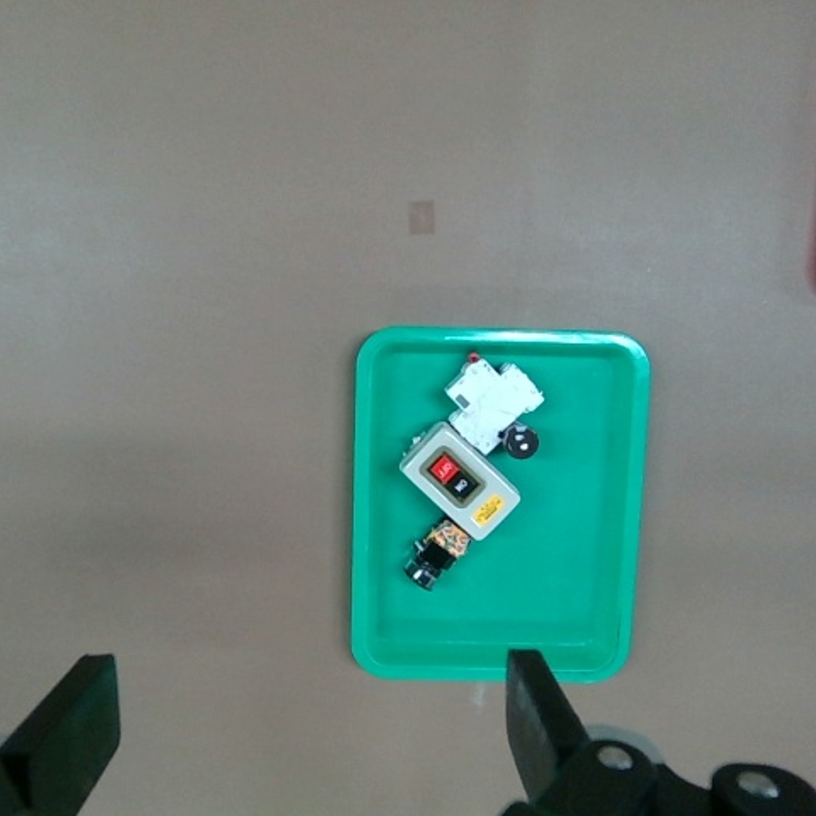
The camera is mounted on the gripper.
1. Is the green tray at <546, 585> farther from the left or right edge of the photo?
Left
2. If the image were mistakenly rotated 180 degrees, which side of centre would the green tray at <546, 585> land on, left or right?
Left
